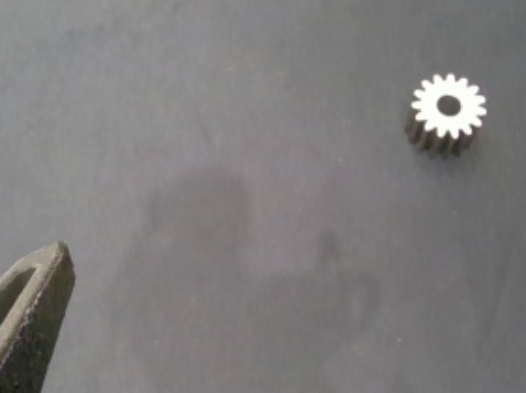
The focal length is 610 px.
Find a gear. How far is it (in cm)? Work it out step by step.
Location: (448, 107)
Edge pixels: (432, 154), (457, 80)
Span in the image = sqrt((457 - 432)**2 + (154 - 80)**2) = 78 px
Actual span ~ 4.6 cm
Distance from the camera = focal length * actual span / span in the image = 610 * 4.6 / 78 = 36.0 cm
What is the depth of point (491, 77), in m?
0.386
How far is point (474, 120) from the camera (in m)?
0.351
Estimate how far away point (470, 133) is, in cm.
35.6
